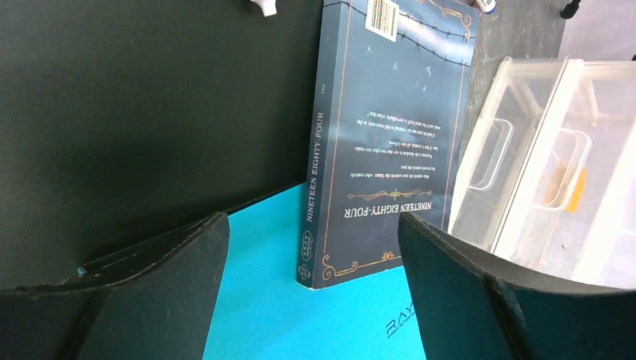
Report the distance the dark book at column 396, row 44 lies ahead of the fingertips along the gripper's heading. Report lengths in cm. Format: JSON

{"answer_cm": 12.3}

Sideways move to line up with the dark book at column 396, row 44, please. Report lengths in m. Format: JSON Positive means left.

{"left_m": -0.054}

